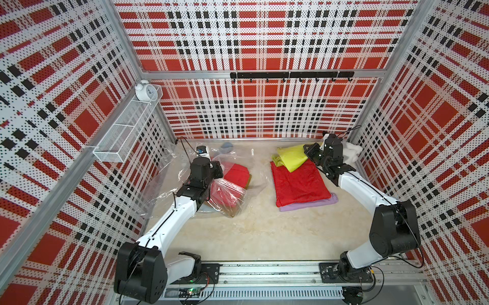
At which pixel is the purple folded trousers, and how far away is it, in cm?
(290, 207), 90.9 cm
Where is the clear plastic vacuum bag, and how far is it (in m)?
(245, 179), 0.972 m
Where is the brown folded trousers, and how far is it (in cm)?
(232, 212), 83.1 cm
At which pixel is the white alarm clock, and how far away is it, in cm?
(146, 92), 81.7 cm
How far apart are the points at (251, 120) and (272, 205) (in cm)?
54.4
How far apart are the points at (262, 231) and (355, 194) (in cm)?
46.1
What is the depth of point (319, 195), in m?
0.93
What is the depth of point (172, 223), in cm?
48.1
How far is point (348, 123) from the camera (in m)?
1.19
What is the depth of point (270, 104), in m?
1.09
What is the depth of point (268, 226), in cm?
88.1
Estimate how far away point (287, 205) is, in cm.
90.4
